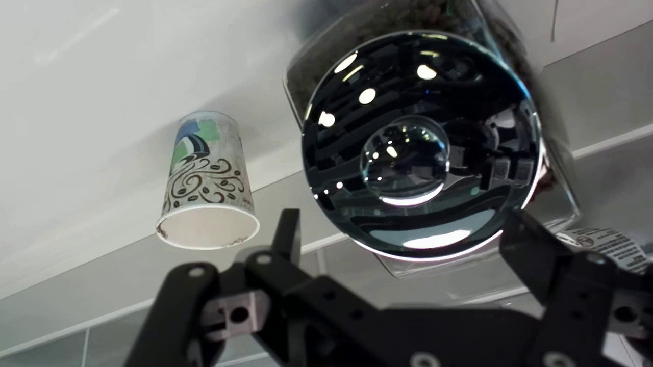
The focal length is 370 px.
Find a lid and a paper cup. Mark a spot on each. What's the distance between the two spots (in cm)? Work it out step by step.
Lid: pixel (422, 151), depth ≈ 19.1 cm
Paper cup: pixel (207, 220), depth ≈ 35.6 cm
Difference across the image ≈ 17.2 cm
Depth difference = 35.6 - 19.1 = 16.5 cm
Total distance = sqrt(difference across the image^2 + depth difference^2) = sqrt(17.2^2 + 16.5^2) = 23.8 cm
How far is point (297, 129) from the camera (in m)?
0.41
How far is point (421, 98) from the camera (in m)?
0.19
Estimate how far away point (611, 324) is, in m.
0.11
